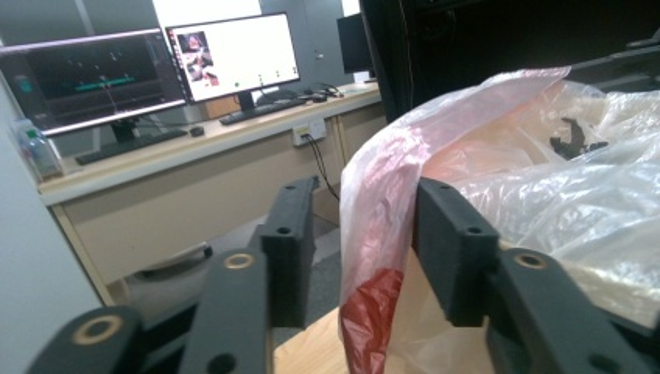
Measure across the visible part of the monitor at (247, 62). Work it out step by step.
Actual size ≈ 58.4 cm
Endpoints: (180, 71), (294, 57)
Apparent size = sqrt((294 - 180)^2 + (71 - 57)^2) = 115 px
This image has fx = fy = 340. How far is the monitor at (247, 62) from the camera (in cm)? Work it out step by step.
Depth = focal length * actual size / apparent size = 340 * 58.4 / 115 = 172.7 cm
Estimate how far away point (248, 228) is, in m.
2.14
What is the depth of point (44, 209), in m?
1.07
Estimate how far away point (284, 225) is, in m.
0.08
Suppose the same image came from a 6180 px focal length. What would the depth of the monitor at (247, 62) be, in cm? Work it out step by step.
Depth = focal length * actual size / apparent size = 6180 * 58.4 / 115 = 3138.4 cm
